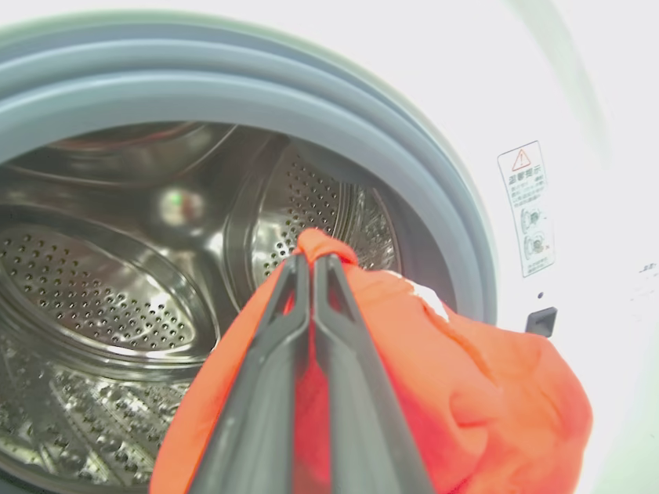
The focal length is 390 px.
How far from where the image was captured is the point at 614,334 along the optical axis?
0.250 meters

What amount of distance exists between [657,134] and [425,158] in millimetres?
120

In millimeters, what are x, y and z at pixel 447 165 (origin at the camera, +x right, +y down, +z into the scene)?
(52, -36, 172)

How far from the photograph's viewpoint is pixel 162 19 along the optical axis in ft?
0.394

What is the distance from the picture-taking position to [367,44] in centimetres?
14.2

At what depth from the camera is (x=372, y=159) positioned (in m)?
0.161

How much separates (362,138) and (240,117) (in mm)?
48

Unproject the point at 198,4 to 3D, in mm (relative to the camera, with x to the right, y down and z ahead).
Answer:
(-43, -79, 121)

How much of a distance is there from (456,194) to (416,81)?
55 mm

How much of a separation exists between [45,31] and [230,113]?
0.060m

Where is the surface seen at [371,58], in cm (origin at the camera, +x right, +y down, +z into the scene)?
(1.6, -7.1, 14.5)

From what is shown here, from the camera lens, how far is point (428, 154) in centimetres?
16.6

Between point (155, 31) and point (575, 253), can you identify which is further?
point (575, 253)

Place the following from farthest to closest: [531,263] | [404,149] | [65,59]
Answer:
[531,263]
[404,149]
[65,59]

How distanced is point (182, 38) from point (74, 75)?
0.118 ft

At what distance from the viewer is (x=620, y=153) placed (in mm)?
195

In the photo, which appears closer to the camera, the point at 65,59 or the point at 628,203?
the point at 65,59

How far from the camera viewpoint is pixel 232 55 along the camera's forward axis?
0.128m

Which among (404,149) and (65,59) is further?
(404,149)

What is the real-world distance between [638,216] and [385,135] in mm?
158

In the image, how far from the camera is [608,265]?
0.233 meters

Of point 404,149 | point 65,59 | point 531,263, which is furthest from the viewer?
point 531,263

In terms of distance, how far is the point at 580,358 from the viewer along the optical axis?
0.264 meters
